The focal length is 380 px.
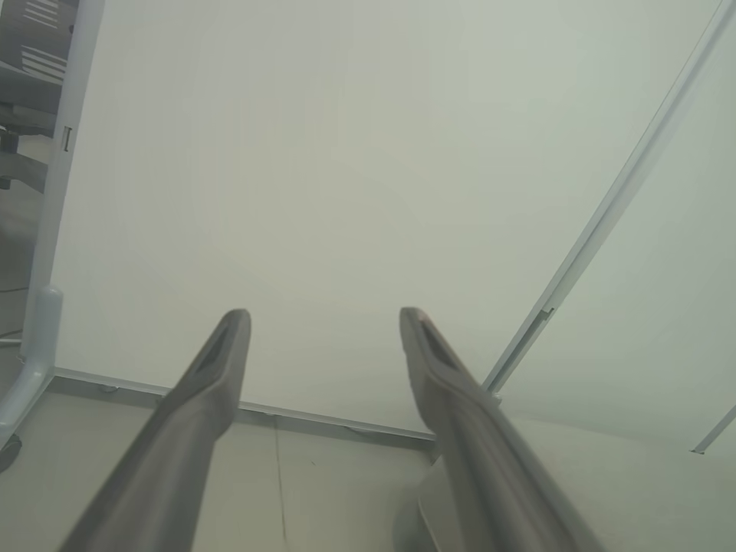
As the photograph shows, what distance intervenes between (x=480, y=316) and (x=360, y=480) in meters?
0.440

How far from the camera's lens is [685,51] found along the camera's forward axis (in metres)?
0.704

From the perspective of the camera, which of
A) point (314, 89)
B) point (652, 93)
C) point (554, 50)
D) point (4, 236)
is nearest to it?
point (314, 89)

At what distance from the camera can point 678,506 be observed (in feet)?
1.832

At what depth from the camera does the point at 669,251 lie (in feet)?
3.019

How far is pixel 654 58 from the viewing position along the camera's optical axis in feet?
2.277

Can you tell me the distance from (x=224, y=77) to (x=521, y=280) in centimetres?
70.3

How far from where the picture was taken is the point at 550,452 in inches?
23.12

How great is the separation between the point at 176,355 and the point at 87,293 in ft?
0.627

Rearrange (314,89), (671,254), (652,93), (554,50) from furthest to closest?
(671,254), (652,93), (554,50), (314,89)

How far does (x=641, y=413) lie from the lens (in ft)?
3.975

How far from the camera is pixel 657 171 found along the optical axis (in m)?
0.800

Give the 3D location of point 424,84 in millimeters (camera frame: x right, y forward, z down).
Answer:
(89, 601, -305)

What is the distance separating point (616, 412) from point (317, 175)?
1.142 m

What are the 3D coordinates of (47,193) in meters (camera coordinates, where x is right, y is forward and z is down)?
(-0.471, 0.499, -0.121)

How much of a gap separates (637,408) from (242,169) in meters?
1.307

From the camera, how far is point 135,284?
1.973ft

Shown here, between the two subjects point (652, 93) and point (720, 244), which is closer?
point (652, 93)

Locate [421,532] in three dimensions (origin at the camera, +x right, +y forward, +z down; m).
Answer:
(0.093, 0.678, 0.453)

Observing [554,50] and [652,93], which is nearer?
[554,50]

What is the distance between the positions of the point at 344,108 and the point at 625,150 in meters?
0.577

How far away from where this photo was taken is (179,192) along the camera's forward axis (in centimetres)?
55.9

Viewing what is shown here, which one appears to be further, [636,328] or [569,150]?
[636,328]
